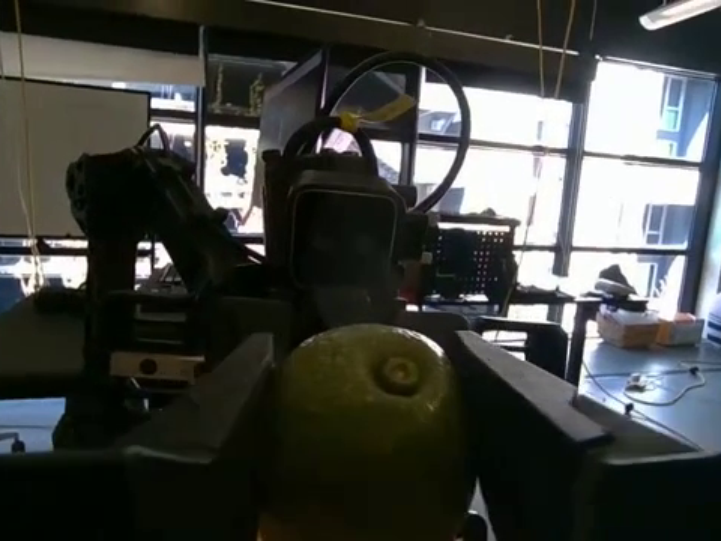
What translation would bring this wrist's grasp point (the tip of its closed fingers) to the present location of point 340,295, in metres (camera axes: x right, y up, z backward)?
(-0.012, 0.009, -0.096)

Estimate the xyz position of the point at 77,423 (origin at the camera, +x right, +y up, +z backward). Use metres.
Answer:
(-0.298, -0.160, -0.491)

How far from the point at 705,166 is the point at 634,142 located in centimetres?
82.9

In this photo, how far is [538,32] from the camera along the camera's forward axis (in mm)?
4100

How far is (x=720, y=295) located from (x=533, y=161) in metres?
2.30

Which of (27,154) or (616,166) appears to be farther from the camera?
(616,166)

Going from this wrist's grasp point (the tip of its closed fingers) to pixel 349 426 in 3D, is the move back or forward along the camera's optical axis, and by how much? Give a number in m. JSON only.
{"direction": "back", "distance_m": 0.028}

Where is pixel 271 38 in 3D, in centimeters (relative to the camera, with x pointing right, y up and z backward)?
(-64.7, 167.0, -346.9)

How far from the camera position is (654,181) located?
4940 mm

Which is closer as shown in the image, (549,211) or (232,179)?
(232,179)

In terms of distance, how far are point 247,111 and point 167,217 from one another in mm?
3412

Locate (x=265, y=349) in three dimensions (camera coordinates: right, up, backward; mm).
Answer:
(-18, -15, -92)

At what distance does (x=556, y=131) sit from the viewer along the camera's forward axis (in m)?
4.53

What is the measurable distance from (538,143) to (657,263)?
187.1 cm

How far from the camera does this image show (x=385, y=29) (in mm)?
3666

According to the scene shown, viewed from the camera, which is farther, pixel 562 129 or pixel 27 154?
pixel 562 129

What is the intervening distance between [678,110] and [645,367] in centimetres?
260.7

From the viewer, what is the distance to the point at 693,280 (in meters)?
5.17

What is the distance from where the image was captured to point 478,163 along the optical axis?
4.29 metres

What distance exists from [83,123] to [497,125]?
3275 millimetres

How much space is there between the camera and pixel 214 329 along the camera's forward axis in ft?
0.57

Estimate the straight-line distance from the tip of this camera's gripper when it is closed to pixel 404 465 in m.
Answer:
0.03

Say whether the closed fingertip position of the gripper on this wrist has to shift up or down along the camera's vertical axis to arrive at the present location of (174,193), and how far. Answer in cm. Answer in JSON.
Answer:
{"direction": "up", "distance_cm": 8.1}

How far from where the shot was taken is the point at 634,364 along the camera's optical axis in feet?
13.72

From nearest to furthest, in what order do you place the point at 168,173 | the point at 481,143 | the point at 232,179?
the point at 168,173 → the point at 232,179 → the point at 481,143

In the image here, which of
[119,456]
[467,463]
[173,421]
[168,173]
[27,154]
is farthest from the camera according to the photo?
[27,154]

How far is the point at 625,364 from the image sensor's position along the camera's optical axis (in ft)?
13.67
